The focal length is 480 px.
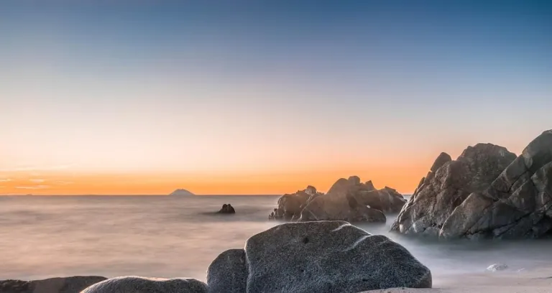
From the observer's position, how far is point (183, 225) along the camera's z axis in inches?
1820

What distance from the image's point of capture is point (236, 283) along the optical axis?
989 cm

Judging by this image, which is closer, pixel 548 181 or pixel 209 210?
pixel 548 181

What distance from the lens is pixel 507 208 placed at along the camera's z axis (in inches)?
883

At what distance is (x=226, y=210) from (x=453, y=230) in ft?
148

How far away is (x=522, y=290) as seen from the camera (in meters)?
7.71

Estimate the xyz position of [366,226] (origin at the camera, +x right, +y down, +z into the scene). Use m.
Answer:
(7.02, 6.19, 37.38)

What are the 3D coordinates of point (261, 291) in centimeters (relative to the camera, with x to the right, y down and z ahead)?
(-29, 288, 959)

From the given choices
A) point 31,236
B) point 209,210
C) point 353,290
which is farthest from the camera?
point 209,210

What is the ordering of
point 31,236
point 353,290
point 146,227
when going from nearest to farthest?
point 353,290
point 31,236
point 146,227

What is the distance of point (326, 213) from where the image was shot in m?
39.2

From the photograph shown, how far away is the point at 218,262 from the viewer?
10.3 metres

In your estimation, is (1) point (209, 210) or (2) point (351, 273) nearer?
(2) point (351, 273)

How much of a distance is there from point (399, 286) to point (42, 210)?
262ft

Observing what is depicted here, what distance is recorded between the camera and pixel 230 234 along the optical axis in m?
36.7

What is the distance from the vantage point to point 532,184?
2303cm

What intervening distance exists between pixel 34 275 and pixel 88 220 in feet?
115

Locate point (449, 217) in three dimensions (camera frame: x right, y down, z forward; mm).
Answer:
(8391, 3422, 23391)

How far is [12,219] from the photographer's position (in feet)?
182

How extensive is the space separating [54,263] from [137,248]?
5.87 metres

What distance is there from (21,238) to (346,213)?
24615 mm

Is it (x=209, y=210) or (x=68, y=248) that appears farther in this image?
(x=209, y=210)

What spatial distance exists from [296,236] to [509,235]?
15.7m
